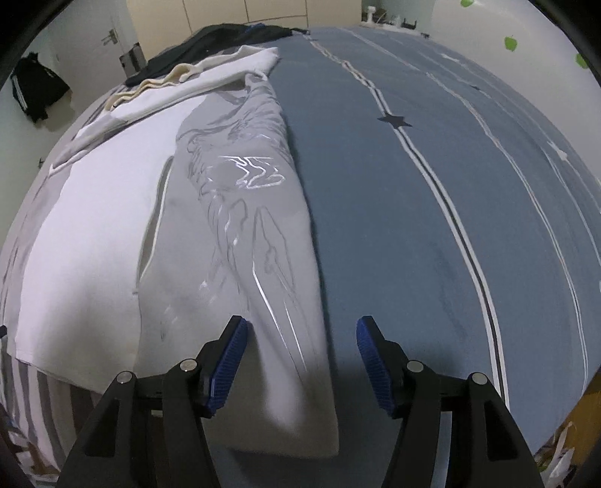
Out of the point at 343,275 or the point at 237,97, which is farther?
the point at 237,97

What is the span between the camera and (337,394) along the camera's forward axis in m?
0.106

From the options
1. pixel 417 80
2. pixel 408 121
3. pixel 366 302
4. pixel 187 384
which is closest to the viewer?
pixel 187 384

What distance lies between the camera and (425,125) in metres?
0.208

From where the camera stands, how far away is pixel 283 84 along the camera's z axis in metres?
0.266

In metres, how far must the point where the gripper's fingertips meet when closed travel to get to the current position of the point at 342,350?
0.029

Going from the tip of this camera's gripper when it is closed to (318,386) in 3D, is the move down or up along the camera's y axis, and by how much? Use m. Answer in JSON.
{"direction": "down", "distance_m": 0.026}

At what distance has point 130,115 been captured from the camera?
27.2 cm

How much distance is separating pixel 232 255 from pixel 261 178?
5.6 cm

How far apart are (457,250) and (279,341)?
135 millimetres

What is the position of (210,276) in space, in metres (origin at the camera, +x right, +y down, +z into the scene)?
(-0.057, 0.012, 0.136)

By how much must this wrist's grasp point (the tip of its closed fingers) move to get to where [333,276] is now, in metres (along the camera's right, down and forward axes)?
(0.018, -0.025, 0.006)

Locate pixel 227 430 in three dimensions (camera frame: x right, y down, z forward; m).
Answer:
(-0.039, 0.092, 0.093)

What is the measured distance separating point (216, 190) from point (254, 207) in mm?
34

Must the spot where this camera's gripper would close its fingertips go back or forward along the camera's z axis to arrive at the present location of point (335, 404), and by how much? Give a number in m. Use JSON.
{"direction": "back", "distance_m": 0.026}

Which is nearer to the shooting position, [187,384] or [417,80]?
[187,384]

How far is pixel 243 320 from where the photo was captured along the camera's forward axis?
111 millimetres

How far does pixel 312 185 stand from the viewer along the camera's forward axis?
0.551 ft

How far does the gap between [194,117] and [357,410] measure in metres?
0.319

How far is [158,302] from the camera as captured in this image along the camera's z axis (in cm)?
13.0

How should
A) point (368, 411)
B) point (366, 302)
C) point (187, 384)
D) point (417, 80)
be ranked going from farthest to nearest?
point (417, 80) → point (366, 302) → point (368, 411) → point (187, 384)

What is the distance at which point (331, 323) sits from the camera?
12.4cm

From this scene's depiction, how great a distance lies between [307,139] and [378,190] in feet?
0.277

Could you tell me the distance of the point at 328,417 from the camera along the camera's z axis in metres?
0.094

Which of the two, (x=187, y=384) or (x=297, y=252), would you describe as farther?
(x=297, y=252)

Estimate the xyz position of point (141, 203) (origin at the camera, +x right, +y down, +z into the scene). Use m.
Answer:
(-0.147, -0.050, 0.173)

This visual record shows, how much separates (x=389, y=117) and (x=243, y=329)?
257 mm
